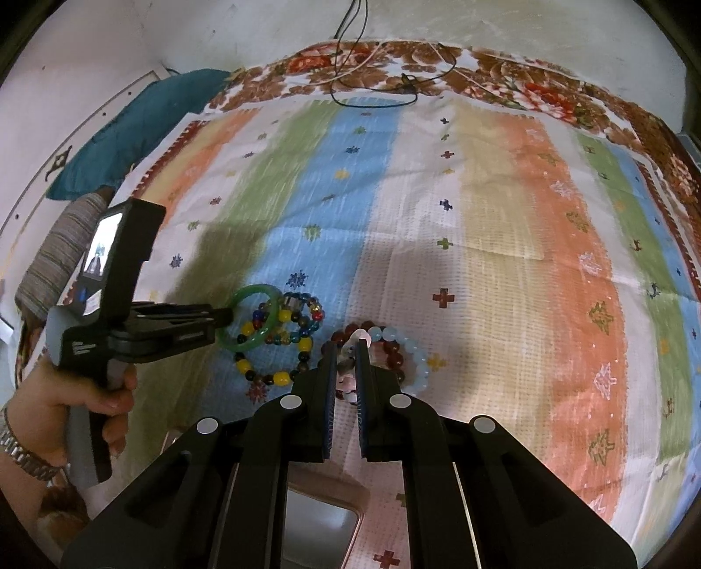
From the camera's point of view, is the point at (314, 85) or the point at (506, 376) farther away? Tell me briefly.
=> I think the point at (314, 85).
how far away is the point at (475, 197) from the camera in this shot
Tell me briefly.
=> It's roughly 28.5 cm from the lens.
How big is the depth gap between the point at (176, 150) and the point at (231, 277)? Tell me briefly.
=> Approximately 23.6 cm.
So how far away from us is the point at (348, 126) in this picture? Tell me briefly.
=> Looks like 41.0 cm.
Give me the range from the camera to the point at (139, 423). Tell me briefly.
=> 19.3 cm.
